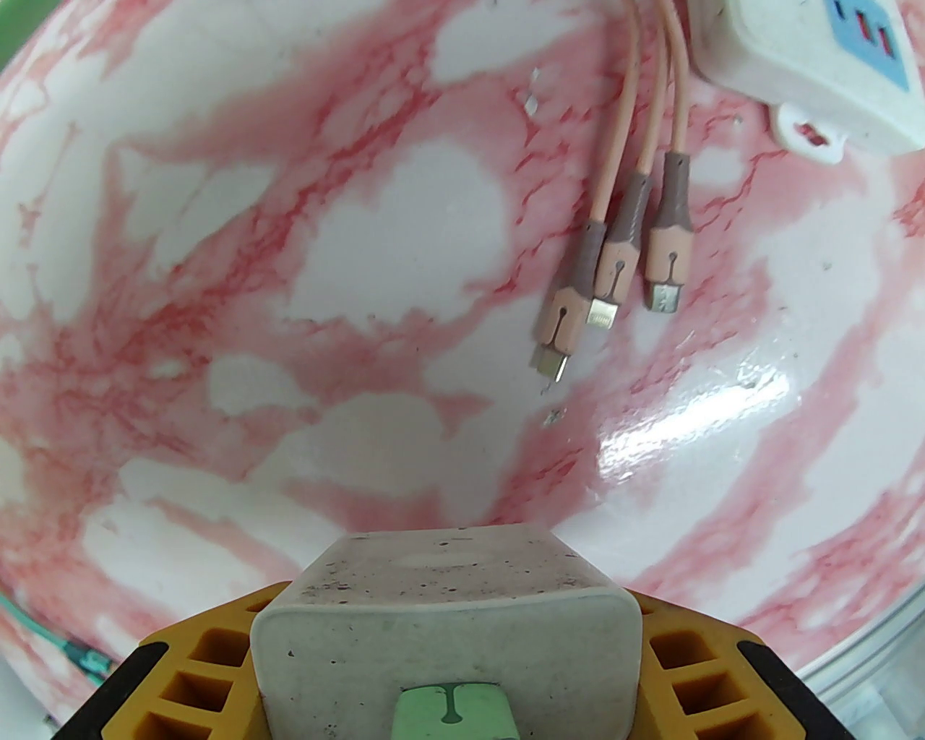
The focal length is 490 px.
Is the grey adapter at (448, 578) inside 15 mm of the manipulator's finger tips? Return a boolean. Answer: false
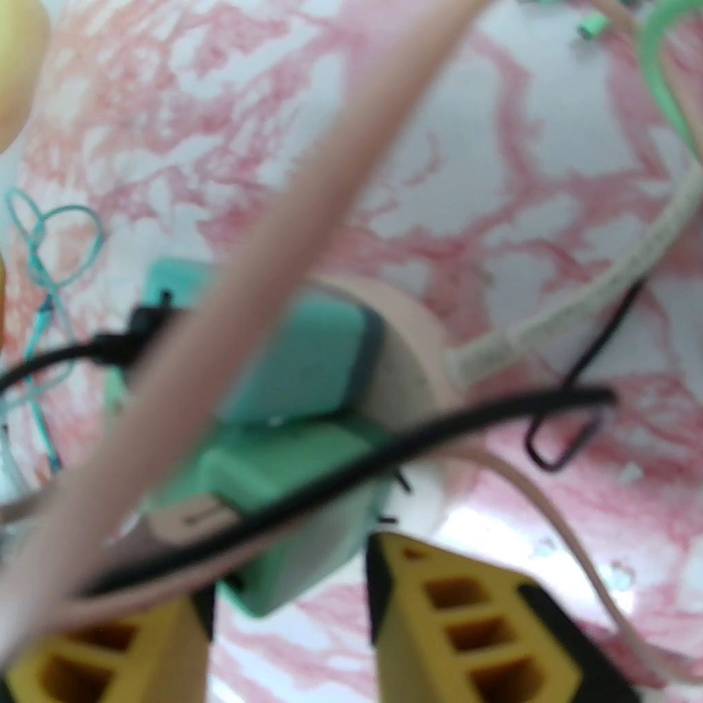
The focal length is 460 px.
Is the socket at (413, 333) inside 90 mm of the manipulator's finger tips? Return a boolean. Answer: true
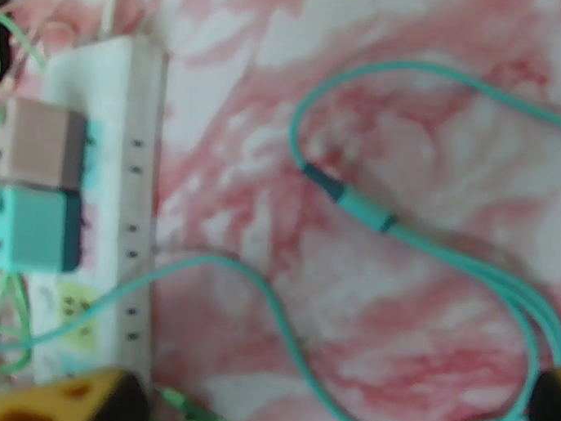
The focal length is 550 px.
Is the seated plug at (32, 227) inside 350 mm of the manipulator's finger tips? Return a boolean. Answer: true
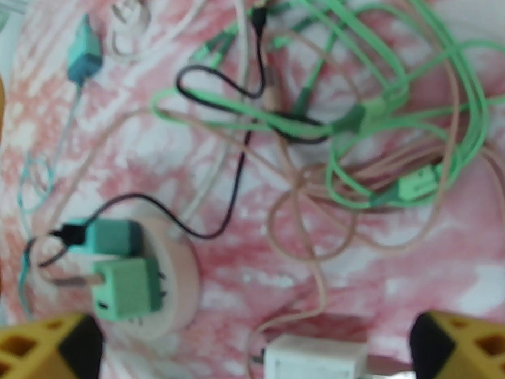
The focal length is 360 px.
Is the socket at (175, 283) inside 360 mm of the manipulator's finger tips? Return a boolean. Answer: true
